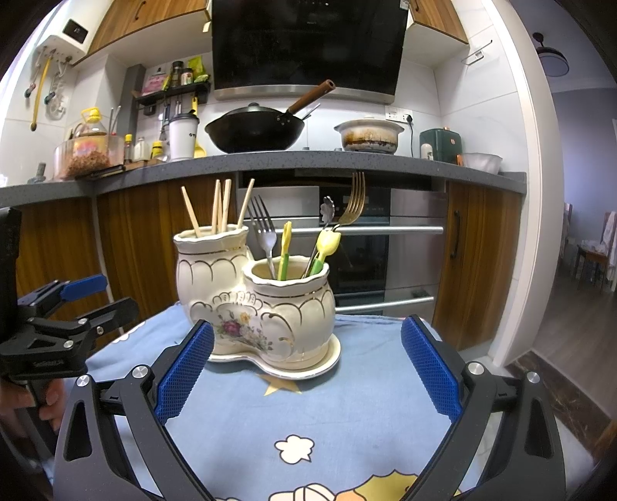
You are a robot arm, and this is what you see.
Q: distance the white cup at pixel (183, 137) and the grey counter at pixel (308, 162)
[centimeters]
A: ~33.3 cm
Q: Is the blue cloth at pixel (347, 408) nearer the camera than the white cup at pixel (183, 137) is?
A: yes
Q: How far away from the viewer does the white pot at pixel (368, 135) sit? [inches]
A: ~29.4 in
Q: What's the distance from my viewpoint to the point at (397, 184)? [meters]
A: ~0.606 m
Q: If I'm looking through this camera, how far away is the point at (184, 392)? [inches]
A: ~2.7 in
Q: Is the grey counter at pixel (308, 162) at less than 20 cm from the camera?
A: no
